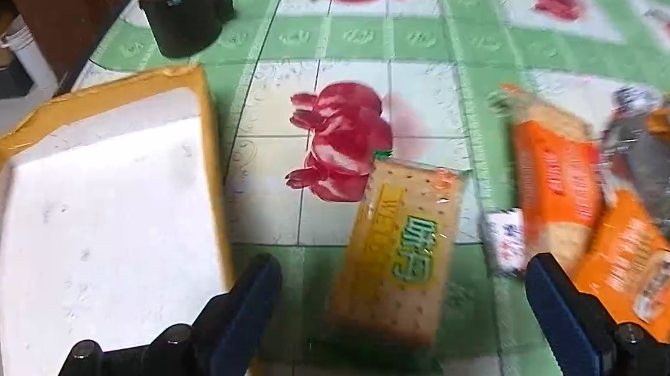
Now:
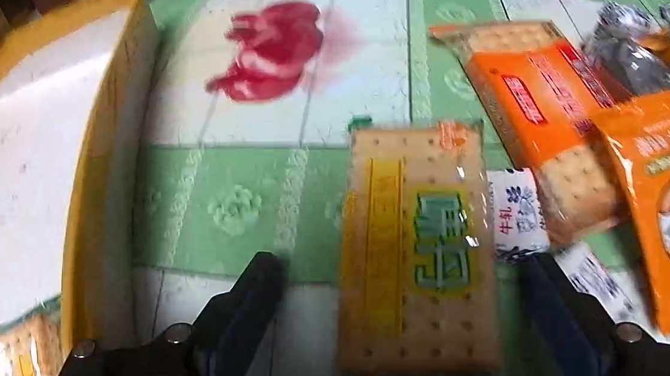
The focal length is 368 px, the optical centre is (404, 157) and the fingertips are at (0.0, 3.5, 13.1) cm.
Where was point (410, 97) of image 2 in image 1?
[479, 197]
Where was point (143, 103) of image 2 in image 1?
[223, 197]
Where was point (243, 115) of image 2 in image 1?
[336, 215]
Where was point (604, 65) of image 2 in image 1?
[621, 157]
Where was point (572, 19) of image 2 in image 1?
[592, 105]
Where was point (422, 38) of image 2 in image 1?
[479, 136]
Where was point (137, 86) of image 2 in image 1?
[218, 181]
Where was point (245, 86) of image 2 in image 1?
[330, 184]
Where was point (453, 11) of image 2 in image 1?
[500, 102]
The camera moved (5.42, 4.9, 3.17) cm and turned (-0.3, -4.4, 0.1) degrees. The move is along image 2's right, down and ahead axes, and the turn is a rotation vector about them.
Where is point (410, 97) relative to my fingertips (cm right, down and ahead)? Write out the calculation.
Match in image 1: (479, 197)
Lens distortion: small
With the camera's turn undone = (479, 197) rotated by (0.3, 4.4, -0.1) degrees = (509, 196)
Parallax in x = 509 − 410 = 99 px
Pixels from centre = 509 − 404 = 105 px
Depth = (focal length × move right − pixels from centre × move ahead) / parallax = (368 × 5.42 − 105 × 3.17) / 99 = (1994.56 − 332.85) / 99 = 1661.71 / 99 = 16.8 cm
Right of the camera = (x − centre x) × depth / focal length = (410 − 404) × 16.8 / 368 = 0.3 cm
Down from the camera = (y − centre y) × depth / focal length = (97 − 157) × 16.8 / 368 = -2.7 cm
From the fingertips = (right, down, depth) − fingertips = (0.3, -2.7, 16.8) − (0.0, 3.5, 13.1) = (0.3, -6.2, 3.7) cm
Between the fingers? no
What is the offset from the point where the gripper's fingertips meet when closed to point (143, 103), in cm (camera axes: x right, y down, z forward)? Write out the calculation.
Match in image 1: (223, 197)
Lens distortion: too large to triangulate
Depth ≈ 15.1 cm
Right of the camera ≈ -13.3 cm
Down from the camera ≈ -2.7 cm
From the fingertips = (right, down, depth) − fingertips = (-13.3, -2.7, 15.1) − (0.0, 3.5, 13.1) = (-13.3, -6.2, 2.0) cm
Between the fingers? no
